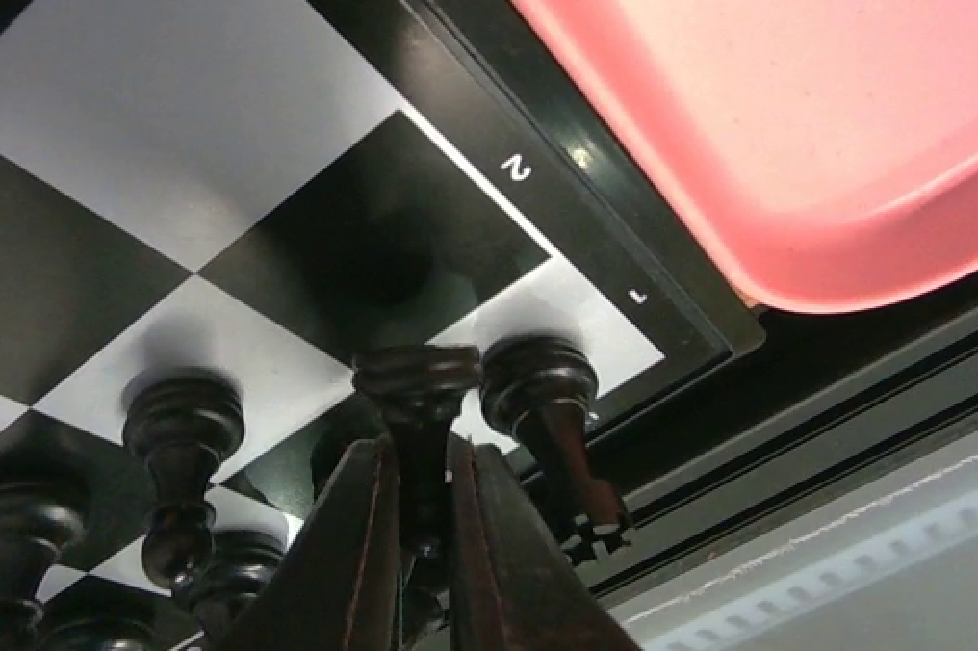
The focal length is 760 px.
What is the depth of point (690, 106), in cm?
10.1
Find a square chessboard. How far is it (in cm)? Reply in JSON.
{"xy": [104, 162], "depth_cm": 7.7}
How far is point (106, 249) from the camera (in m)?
0.084
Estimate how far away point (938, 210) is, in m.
0.123
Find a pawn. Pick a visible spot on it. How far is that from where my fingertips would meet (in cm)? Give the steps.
Where the fingertips would meet: pixel (426, 487), depth: about 9.5 cm
Pawn: pixel (185, 422), depth: about 9.7 cm
Ahead = object depth - fingertip depth = 9.7 - 9.5 = 0.2 cm
Right of the fingertips: about -3.1 cm
Down from the fingertips: about -0.8 cm
Distance = sqrt(ahead^2 + right^2 + down^2) = sqrt(0.2^2 + (-3.1)^2 + (-0.8)^2) = 3.2 cm
